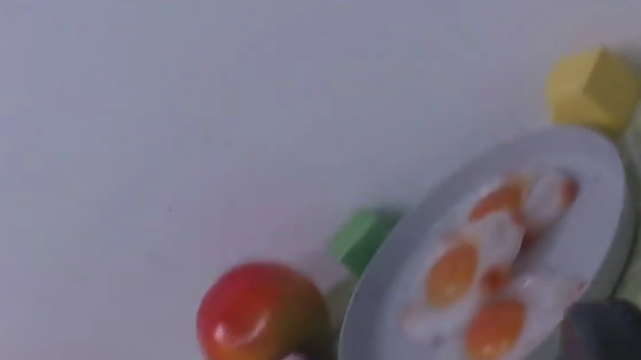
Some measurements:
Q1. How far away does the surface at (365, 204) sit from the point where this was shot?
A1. About 0.654 meters

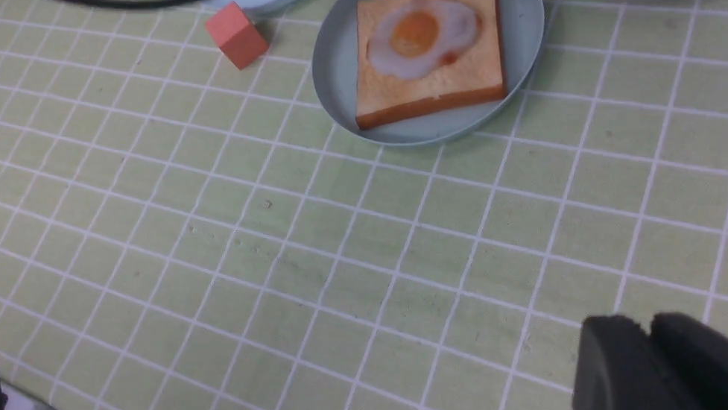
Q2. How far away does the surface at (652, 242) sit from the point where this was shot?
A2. About 0.420 meters

